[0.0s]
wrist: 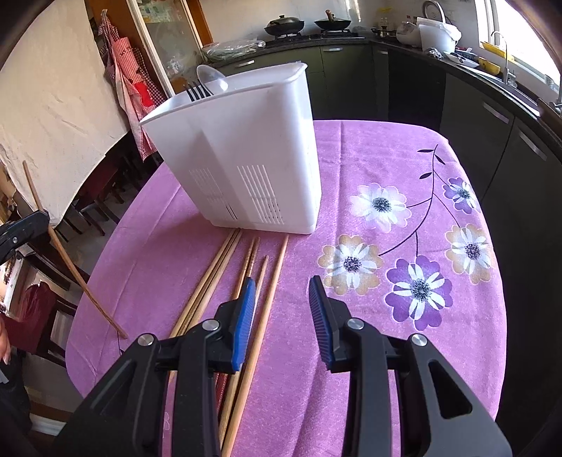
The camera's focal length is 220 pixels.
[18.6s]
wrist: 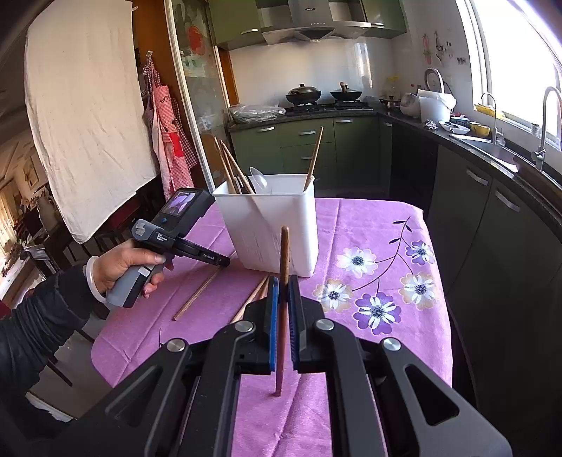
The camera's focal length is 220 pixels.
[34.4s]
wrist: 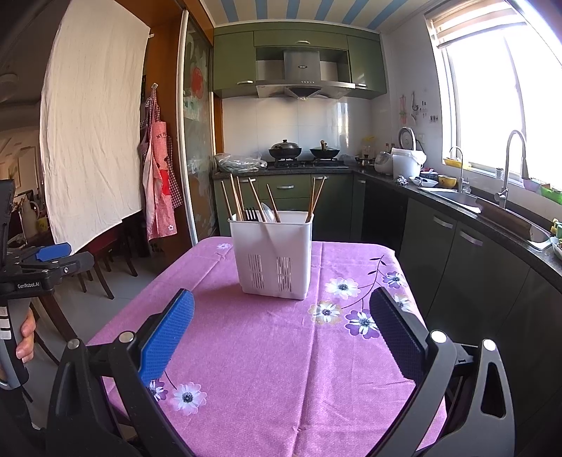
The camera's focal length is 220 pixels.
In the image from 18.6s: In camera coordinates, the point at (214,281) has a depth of 0.385 metres.
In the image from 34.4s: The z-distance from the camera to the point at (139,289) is 1.552 metres.
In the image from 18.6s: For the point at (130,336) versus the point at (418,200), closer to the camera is the point at (130,336).
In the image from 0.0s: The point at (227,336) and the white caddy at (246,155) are 0.125 metres apart.
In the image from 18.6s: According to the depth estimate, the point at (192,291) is 0.372 metres from the camera.
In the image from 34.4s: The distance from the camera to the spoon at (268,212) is 0.400 metres.
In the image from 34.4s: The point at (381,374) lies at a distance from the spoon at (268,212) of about 0.333 metres.
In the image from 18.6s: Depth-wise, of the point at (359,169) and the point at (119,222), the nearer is the point at (119,222).
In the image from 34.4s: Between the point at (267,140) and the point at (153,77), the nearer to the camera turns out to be the point at (153,77).
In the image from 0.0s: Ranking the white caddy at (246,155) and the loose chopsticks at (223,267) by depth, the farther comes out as the loose chopsticks.
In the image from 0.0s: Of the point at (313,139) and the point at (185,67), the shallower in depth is the point at (313,139).
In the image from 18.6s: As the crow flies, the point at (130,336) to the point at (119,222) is 1.619 metres.
